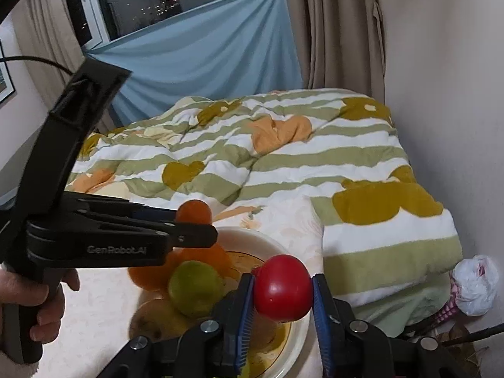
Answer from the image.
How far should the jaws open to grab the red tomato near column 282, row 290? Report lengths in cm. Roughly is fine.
3

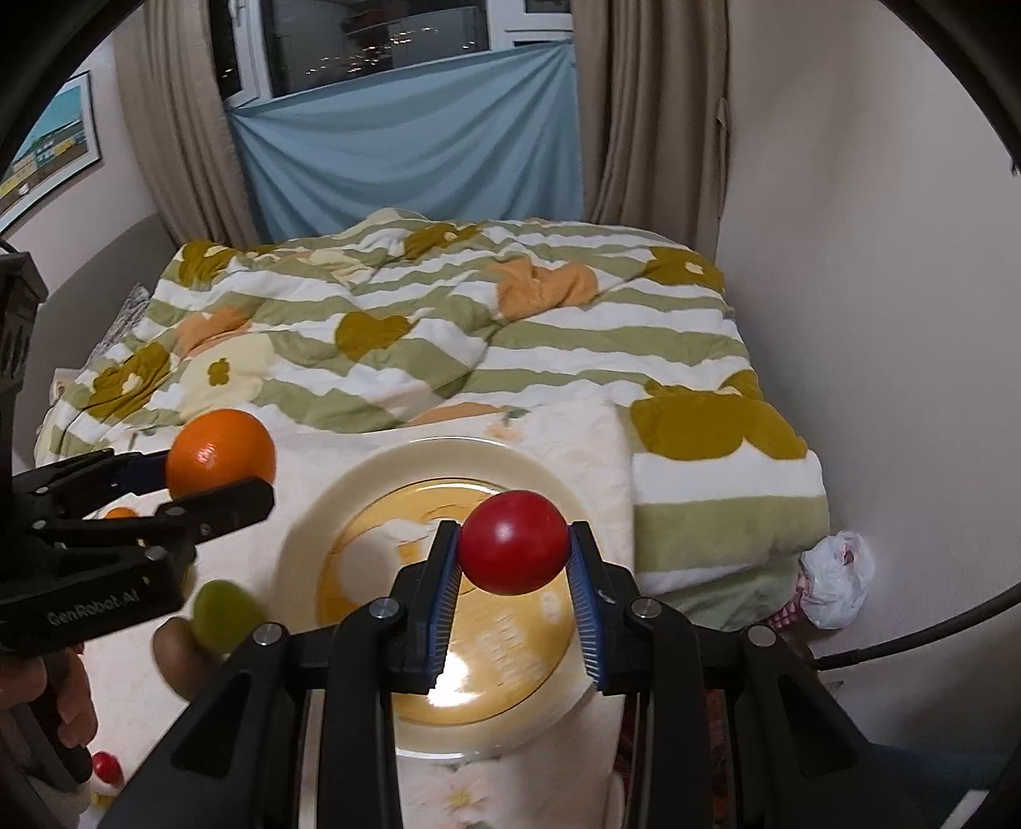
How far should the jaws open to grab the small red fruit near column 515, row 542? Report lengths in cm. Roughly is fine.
3

